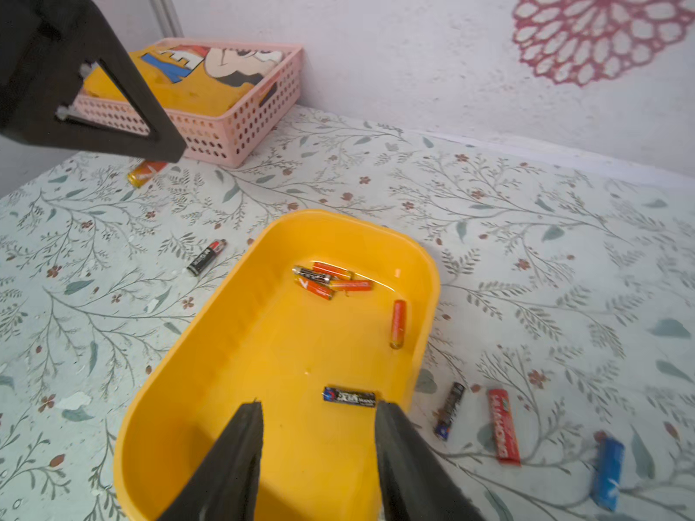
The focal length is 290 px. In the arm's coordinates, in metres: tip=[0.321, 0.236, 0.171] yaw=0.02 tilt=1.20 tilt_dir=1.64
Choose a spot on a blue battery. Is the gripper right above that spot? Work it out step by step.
Blue battery: pixel (612, 449)
Going straight down, the gripper lands at: (343, 484)
Gap right in the picture ≈ 0.188 m
Gap up in the picture ≈ 0.017 m
Picture right, in the arm's axes = (cos(yaw), sin(yaw)) = (cos(0.02), sin(0.02)) = (1.000, 0.020)
Picture up, in the arm's axes = (-sin(yaw), cos(yaw)) = (-0.020, 1.000)
Move = gap right * picture right + gap up * picture up = 0.188 * (1.000, 0.020) + 0.017 * (-0.020, 1.000) = (0.188, 0.021) m
Goal = tip + move = (0.321, 0.236) + (0.188, 0.021) = (0.509, 0.257) m
Length of the move = sqrt(0.188^2 + 0.021^2) = 0.189 m
Lined up (within 0.02 m)? 0.189 >= 0.02, so no
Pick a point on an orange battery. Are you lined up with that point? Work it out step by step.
Orange battery: pixel (398, 321)
Going straight down, the gripper lands at: (343, 484)
Gap right in the picture ≈ 0.057 m
Gap up in the picture ≈ 0.115 m
Picture right, in the arm's axes = (cos(yaw), sin(yaw)) = (cos(0.02), sin(0.02)) = (1.000, 0.020)
Picture up, in the arm's axes = (-sin(yaw), cos(yaw)) = (-0.020, 1.000)
Move = gap right * picture right + gap up * picture up = 0.057 * (1.000, 0.020) + 0.115 * (-0.020, 1.000) = (0.055, 0.116) m
Goal = tip + move = (0.321, 0.236) + (0.055, 0.116) = (0.376, 0.352) m
Length of the move = sqrt(0.055^2 + 0.116^2) = 0.128 m
Lined up (within 0.02 m)? 0.128 >= 0.02, so no
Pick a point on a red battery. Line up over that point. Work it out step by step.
Red battery: pixel (499, 398)
Going straight down, the gripper lands at: (343, 484)
Gap right in the picture ≈ 0.123 m
Gap up in the picture ≈ 0.049 m
Picture right, in the arm's axes = (cos(yaw), sin(yaw)) = (cos(0.02), sin(0.02)) = (1.000, 0.020)
Picture up, in the arm's axes = (-sin(yaw), cos(yaw)) = (-0.020, 1.000)
Move = gap right * picture right + gap up * picture up = 0.123 * (1.000, 0.020) + 0.049 * (-0.020, 1.000) = (0.122, 0.051) m
Goal = tip + move = (0.321, 0.236) + (0.122, 0.051) = (0.443, 0.287) m
Length of the move = sqrt(0.122^2 + 0.051^2) = 0.132 m
Already lined up (within 0.02 m)? 0.132 >= 0.02, so no
